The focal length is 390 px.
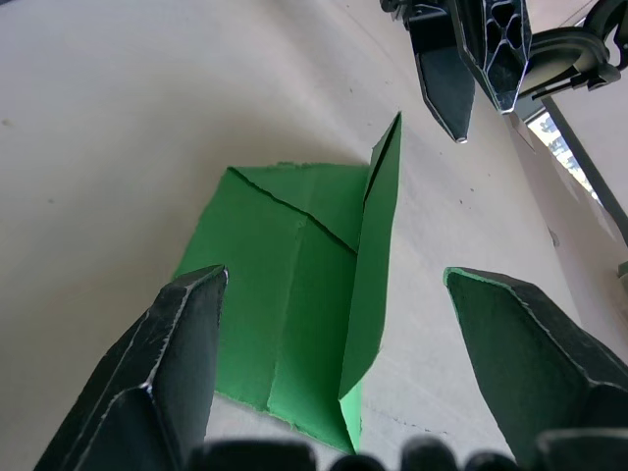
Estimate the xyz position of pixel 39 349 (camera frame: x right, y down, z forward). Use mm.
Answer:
(-62, 26, 85)

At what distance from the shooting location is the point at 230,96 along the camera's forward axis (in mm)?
176

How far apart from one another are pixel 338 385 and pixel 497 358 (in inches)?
2.63

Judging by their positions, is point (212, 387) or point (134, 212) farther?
point (134, 212)

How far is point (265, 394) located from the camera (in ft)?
0.376

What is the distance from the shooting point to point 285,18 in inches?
9.83

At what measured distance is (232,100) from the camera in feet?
0.575

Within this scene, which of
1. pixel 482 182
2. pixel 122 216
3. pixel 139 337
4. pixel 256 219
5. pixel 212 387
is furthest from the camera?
pixel 482 182

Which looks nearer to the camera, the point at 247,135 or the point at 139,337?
the point at 139,337

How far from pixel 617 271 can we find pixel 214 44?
56.5 centimetres

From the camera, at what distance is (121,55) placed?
5.80 inches

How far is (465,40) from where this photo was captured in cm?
14.6

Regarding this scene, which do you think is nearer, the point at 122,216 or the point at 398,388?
the point at 122,216

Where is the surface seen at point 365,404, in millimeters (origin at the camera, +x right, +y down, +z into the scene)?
(19, 62, 138)

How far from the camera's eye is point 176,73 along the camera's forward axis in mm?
162

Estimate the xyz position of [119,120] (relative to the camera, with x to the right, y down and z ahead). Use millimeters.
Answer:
(-68, -40, 133)

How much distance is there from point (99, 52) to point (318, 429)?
0.504 feet

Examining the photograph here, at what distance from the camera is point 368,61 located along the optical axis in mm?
302

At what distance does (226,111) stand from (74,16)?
0.210 feet

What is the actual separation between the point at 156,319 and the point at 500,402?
70 mm

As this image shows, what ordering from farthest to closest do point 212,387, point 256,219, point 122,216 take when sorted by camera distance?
1. point 256,219
2. point 122,216
3. point 212,387

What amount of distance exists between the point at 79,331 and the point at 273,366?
55 millimetres

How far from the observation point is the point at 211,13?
7.92 inches
